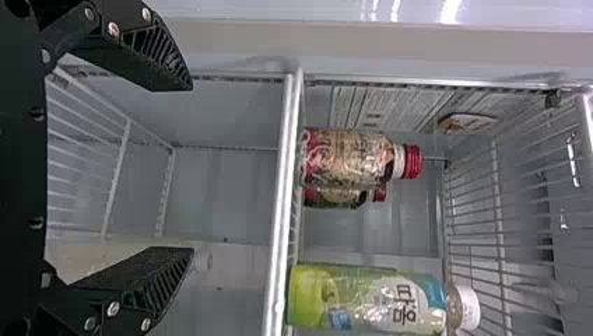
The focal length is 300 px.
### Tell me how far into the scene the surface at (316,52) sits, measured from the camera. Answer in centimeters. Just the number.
29.9

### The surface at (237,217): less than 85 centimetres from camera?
yes

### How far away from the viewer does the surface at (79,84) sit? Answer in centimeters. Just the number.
37.6

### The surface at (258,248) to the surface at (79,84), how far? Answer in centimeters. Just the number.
39.3

